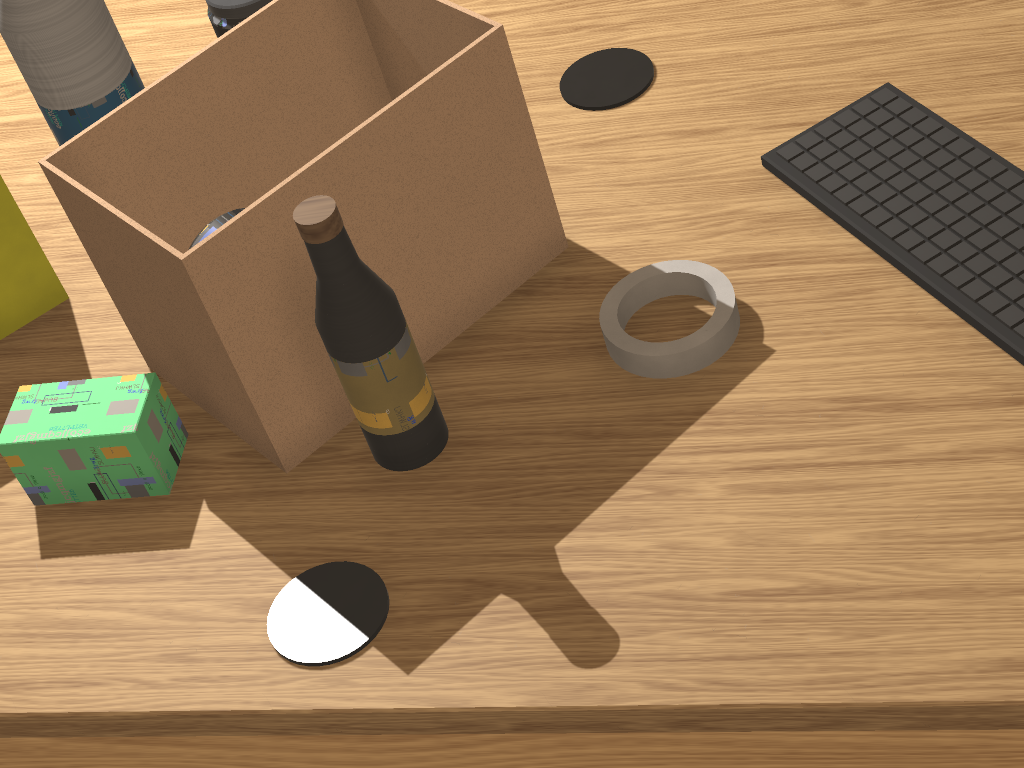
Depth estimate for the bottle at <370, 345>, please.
~1.29 m
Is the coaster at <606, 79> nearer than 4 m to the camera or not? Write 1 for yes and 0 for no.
1
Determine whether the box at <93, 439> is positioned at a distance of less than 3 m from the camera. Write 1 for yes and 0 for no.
1
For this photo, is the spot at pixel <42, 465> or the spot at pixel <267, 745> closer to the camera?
the spot at pixel <42, 465>
